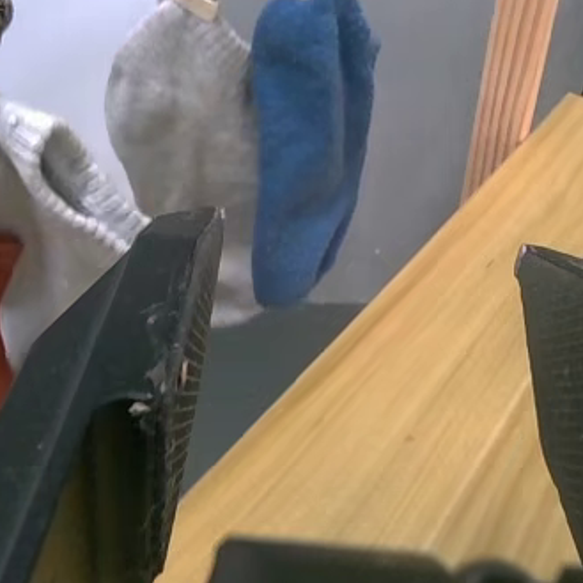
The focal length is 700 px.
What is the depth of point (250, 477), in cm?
35.9
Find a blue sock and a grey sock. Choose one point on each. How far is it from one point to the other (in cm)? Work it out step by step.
Blue sock: at (298, 78), depth ≈ 31.4 cm
Grey sock: at (179, 112), depth ≈ 30.8 cm
Gap in the image plane ≈ 5.5 cm
Depth gap = 31.4 - 30.8 = 0.6 cm
Distance = sqrt(gap in the image plane^2 + depth gap^2) = sqrt(5.5^2 + 0.6^2) = 5.5 cm
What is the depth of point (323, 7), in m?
0.303
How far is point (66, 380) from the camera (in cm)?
6.3
